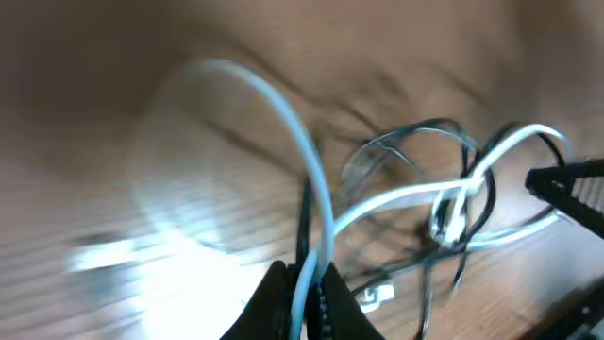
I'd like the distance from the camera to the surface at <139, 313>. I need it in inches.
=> 6.5 inches
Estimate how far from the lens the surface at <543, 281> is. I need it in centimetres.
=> 33.5 centimetres
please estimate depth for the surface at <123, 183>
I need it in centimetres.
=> 15.7 centimetres
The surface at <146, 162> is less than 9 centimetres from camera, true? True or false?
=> false
